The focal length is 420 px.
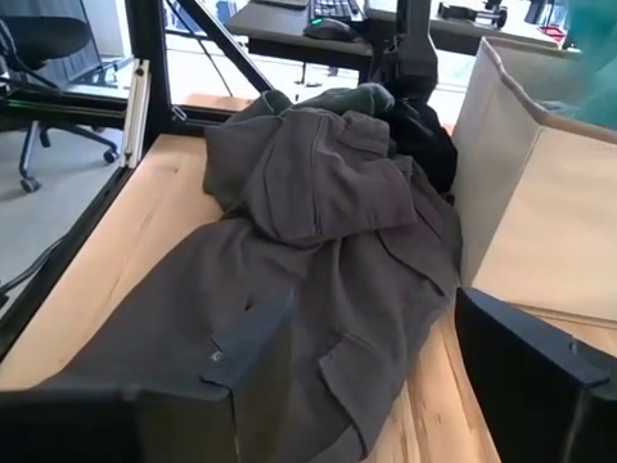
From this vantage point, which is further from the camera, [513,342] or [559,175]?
[559,175]

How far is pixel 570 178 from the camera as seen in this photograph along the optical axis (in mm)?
340

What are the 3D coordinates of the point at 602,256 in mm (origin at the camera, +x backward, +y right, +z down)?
(-383, 288, 25)

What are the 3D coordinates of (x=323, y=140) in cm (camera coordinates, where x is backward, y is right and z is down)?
(-43.5, 1.6, -9.4)

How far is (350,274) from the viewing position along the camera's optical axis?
39.9 centimetres

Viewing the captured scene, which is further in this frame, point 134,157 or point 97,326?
point 134,157

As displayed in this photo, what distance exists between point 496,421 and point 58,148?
2602 millimetres

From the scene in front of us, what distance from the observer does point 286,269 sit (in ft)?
1.32

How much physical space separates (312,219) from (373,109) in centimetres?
18.0

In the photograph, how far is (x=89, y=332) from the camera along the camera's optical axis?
0.36m

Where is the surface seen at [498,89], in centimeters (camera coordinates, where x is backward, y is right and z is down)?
(-43.6, 20.6, -15.5)

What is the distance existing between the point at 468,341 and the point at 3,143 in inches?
107.92

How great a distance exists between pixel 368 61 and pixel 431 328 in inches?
28.40

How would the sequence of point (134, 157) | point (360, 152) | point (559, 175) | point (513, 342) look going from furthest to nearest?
point (134, 157)
point (360, 152)
point (559, 175)
point (513, 342)

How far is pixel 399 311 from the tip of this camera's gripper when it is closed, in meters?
0.28

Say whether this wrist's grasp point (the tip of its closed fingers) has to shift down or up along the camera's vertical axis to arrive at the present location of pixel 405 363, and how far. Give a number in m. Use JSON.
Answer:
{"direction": "down", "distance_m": 0.090}

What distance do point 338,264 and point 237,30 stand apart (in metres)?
0.87

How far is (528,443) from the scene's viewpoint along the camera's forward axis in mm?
71

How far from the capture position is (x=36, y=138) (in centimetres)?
228.5

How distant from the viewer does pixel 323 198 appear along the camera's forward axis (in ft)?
1.32

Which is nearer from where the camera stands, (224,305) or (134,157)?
(224,305)

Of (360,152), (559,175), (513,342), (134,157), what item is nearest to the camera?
(513,342)

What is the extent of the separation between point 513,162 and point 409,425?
0.24 metres

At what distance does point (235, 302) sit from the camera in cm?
36.6

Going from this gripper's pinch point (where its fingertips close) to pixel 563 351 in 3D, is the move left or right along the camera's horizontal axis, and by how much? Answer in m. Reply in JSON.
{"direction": "right", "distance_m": 0.024}

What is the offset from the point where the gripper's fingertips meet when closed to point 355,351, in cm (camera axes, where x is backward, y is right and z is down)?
(-22.7, 1.9, 7.8)

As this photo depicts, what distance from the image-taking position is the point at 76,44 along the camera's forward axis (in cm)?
208.2
